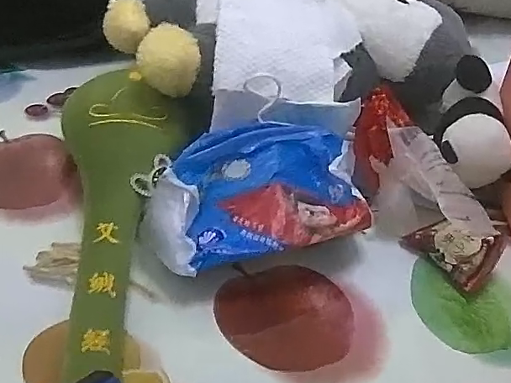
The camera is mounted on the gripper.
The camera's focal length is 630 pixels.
Q1. In camera-relative terms, what left/right, up/down and forward/back movement carries the small panda plush located at (473,139) to the position of the green plush mallet located at (118,123)?
A1. 0.256 m left; 0.001 m up; 0.068 m back

Q2. Please say whether the small panda plush is too wide for gripper fingers that open to 0.027 m.
A2. Yes

